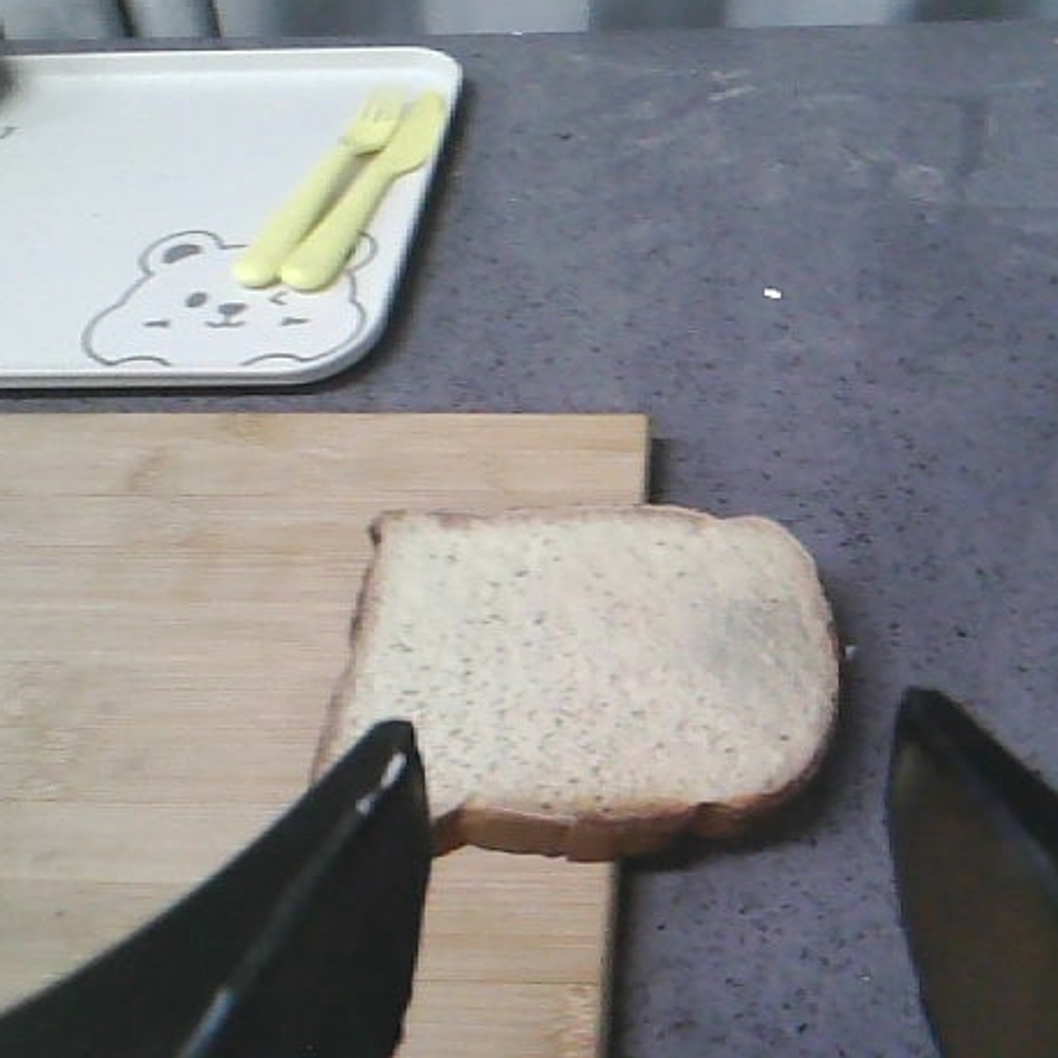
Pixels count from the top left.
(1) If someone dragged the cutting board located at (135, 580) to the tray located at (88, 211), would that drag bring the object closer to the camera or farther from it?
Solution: farther
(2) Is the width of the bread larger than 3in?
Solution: Yes
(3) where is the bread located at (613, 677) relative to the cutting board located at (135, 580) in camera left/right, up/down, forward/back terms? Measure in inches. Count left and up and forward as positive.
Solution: -6.1, -0.9, -2.1
